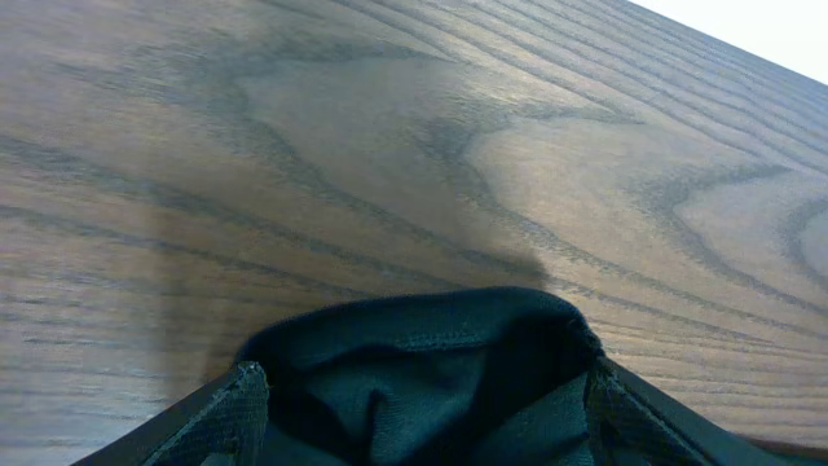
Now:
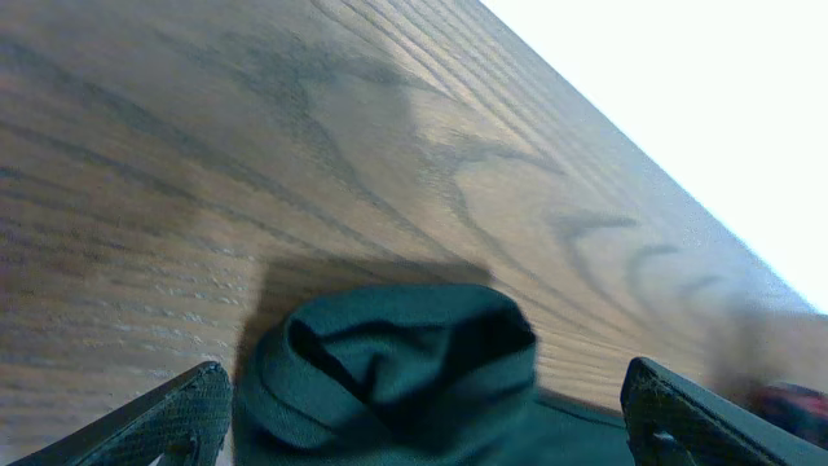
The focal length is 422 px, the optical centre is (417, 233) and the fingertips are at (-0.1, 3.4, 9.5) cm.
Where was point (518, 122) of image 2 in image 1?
[554, 69]
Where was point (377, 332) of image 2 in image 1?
[372, 361]
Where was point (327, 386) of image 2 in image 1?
[291, 445]
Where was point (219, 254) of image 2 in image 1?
[155, 295]
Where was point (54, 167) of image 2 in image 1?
out of view
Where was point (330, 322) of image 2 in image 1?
[307, 351]
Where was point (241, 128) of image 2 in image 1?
[167, 148]
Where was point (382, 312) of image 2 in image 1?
[379, 333]
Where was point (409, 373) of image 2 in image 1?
[423, 417]
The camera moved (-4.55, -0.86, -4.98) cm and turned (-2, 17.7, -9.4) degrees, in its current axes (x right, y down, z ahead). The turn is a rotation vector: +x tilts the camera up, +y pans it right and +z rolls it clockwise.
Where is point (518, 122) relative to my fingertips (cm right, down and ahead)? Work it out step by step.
In image 1: (554, 69)
Lens distortion: small
Without the rotation = (554, 69) rotated by (2, -17.7, 9.4) degrees = (445, 75)
Parallax in x = 445 − 518 = -73 px
Pixels from centre = 445 − 417 = 28 px
Depth = (focal length × move right − pixels from centre × move ahead) / parallax = (422 × (-4.55) − 28 × (-4.98)) / (-73) = (-1920.1 − (-139.44)) / (-73) = -1780.66 / (-73) = 24.4 cm
Right of the camera = (x − centre x) × depth / focal length = (518 − 417) × 24.4 / 422 = 5.8 cm
Down from the camera = (y − centre y) × depth / focal length = (122 − 233) × 24.4 / 422 = -6.4 cm
From the fingertips = (right, down, depth) − fingertips = (5.8, -6.4, 24.4) − (-0.1, 3.4, 9.5) = (5.9, -9.8, 14.9) cm
Between the fingers? no
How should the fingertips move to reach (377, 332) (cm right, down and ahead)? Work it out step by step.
In image 1: (372, 361)
Lens distortion: small
Without the rotation = (372, 361) rotated by (2, -17.7, 9.4) degrees = (211, 335)
Parallax in x = 211 − 377 = -166 px
Pixels from centre = 211 − 417 = -206 px
Depth = (focal length × move right − pixels from centre × move ahead) / parallax = (422 × (-4.55) − (-206) × (-4.98)) / (-166) = (-1920.1 − 1025.88) / (-166) = -2945.98 / (-166) = 17.7 cm
Right of the camera = (x − centre x) × depth / focal length = (377 − 417) × 17.7 / 422 = -1.7 cm
Down from the camera = (y − centre y) × depth / focal length = (332 − 233) × 17.7 / 422 = 4.2 cm
From the fingertips = (right, down, depth) − fingertips = (-1.7, 4.2, 17.7) − (-0.1, 3.4, 9.5) = (-1.6, 0.8, 8.2) cm
Between the fingers? no
